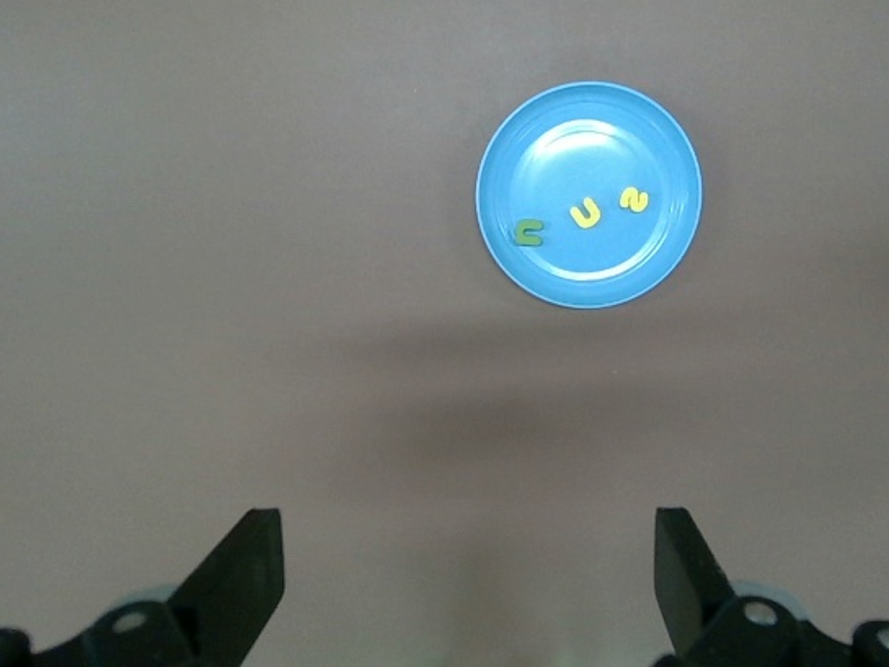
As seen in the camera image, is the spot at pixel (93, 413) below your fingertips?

No.

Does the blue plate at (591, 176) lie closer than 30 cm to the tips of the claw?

No.

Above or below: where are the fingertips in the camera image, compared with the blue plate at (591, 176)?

Below.

